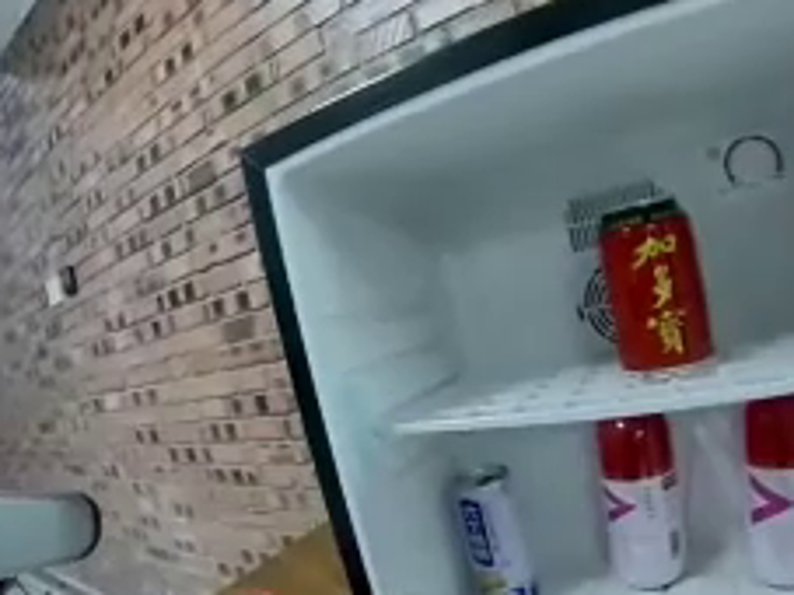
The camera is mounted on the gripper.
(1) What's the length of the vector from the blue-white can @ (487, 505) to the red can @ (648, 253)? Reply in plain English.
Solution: Estimated: 23.6 centimeters.
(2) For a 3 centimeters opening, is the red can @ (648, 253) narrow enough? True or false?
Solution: false
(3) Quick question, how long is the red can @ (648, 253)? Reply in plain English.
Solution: I'd put the red can @ (648, 253) at 10.4 centimeters.
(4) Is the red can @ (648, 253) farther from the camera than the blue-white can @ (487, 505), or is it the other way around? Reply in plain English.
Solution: That's the blue-white can.
